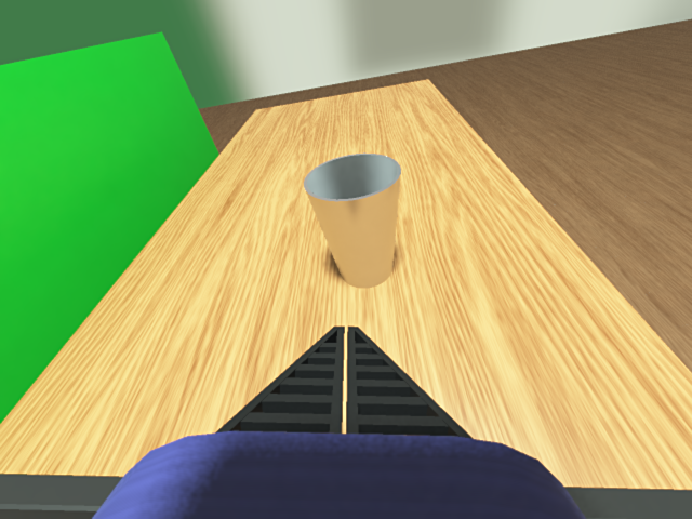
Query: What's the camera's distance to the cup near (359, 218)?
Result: It's roughly 223mm from the lens.
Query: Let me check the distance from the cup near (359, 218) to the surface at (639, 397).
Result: It's about 221mm.
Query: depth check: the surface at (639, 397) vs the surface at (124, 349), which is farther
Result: The surface at (124, 349), I'd say.
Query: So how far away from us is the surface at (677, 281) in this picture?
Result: Its depth is about 999mm.
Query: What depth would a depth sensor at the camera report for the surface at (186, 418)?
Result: That's 224mm.
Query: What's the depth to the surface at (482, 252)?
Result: It's 304mm away.
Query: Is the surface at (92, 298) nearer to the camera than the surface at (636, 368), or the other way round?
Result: The surface at (636, 368), by the look of it.
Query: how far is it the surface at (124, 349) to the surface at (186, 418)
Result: Roughly 118mm.
